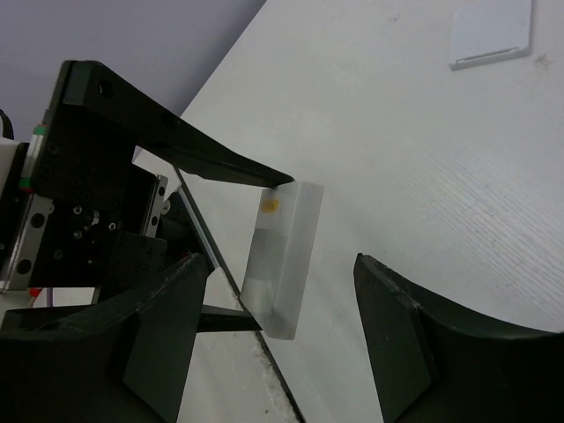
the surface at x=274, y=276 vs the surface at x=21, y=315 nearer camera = surface at x=21, y=315
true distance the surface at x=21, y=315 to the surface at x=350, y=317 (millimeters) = 324
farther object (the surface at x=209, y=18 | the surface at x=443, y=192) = surface at x=209, y=18
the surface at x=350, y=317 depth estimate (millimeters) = 390
